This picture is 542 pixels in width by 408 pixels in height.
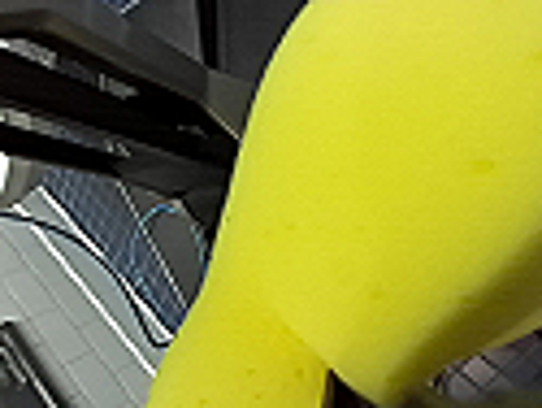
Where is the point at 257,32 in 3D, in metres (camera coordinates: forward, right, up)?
(0.502, -0.016, 0.226)

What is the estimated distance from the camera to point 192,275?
53.7 centimetres

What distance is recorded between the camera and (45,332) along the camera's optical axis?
965 mm

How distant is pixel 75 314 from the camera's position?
1037 mm

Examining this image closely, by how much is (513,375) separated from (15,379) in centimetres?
99.3

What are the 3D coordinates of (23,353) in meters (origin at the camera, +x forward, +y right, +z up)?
(0.902, -0.565, -0.344)

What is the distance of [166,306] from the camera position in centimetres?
107.4

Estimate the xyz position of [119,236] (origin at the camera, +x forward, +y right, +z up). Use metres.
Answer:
(1.168, -0.452, -0.098)

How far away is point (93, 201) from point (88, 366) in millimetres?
492

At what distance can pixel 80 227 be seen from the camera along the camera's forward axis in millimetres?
1266

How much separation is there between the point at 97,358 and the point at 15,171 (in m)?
0.563

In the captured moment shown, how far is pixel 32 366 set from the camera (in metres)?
0.890

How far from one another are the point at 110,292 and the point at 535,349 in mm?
1053

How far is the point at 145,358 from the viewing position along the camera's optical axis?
1.024 meters

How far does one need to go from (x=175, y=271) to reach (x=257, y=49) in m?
0.327

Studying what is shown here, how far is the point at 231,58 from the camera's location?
52.9 centimetres

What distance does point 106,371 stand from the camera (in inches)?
37.87
